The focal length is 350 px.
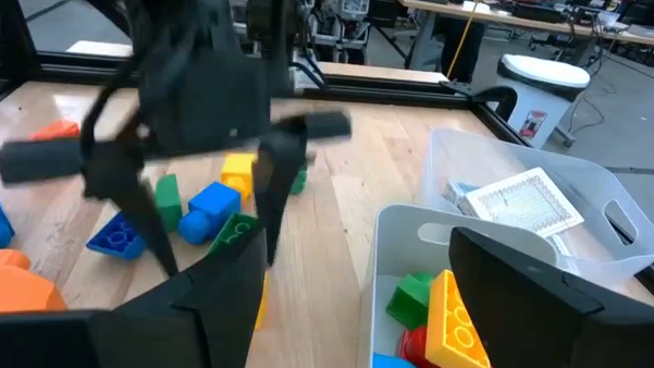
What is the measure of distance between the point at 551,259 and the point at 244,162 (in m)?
0.286

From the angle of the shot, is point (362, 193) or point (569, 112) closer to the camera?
point (362, 193)

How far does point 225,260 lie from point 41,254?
0.295 m

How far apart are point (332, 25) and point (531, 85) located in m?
1.154

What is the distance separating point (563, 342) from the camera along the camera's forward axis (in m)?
0.063

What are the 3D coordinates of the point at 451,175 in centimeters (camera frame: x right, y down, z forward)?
(14.5, -1.0, 41.4)

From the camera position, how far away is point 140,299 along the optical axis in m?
0.063

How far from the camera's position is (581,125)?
9.451 feet

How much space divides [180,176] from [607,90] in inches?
182.95

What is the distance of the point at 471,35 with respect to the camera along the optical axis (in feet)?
7.010

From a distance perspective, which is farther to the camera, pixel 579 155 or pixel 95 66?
pixel 579 155

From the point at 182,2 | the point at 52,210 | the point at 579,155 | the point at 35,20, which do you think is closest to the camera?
the point at 182,2

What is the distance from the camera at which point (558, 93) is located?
1805 mm

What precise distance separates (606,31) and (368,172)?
2543 millimetres

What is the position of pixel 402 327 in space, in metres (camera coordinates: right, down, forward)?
(0.059, 0.112, 0.276)

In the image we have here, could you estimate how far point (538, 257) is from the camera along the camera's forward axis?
26.8 centimetres

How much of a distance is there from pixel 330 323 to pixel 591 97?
4.239m

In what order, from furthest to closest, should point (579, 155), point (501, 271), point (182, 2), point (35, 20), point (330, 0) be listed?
point (35, 20), point (579, 155), point (330, 0), point (182, 2), point (501, 271)

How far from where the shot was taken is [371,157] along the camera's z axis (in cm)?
47.0

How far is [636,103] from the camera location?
3.482m

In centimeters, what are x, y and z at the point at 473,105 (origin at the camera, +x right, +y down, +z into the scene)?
(26.5, -14.2, 63.3)

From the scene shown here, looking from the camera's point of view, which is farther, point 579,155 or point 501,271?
point 579,155

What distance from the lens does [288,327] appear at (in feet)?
0.875
